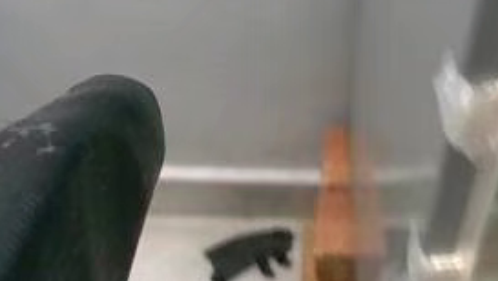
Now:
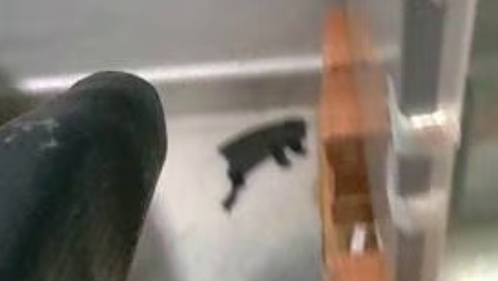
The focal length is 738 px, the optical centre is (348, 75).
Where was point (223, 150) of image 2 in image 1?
[209, 254]
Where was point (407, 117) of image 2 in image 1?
[428, 259]
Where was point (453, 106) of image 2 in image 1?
[469, 252]
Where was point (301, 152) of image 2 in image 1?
[286, 263]
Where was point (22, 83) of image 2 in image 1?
hidden
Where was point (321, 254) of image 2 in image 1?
out of view
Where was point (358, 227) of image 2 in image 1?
out of view
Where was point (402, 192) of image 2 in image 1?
out of view
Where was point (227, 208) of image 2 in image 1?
out of view
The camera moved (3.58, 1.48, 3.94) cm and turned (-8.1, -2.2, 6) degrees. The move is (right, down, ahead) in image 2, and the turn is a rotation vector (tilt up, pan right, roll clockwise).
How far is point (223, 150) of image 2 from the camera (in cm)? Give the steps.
Match in image 1: (209, 254)
Lens distortion: small
Without the rotation = (209, 254) rotated by (8.1, 2.2, -6) degrees = (255, 157)
Parallax in x = 255 − 223 = 32 px
Pixels from centre = 255 − 348 = -93 px
Depth = (focal length × move right − pixels from centre × move ahead) / parallax = (738 × 3.58 − (-93) × 3.94) / 32 = (2642.04 − (-366.42)) / 32 = 3008.46 / 32 = 94.0 cm
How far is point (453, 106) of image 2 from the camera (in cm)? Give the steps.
Match in image 1: (469, 252)
Lens distortion: small
Without the rotation = (469, 252) rotated by (8.1, 2.2, -6) degrees = (507, 131)
Parallax in x = 507 − 453 = 54 px
Pixels from centre = 507 − 348 = 159 px
Depth = (focal length × move right − pixels from centre × move ahead) / parallax = (738 × 3.58 − 159 × 3.94) / 54 = (2642.04 − 626.46) / 54 = 2015.58 / 54 = 37.3 cm
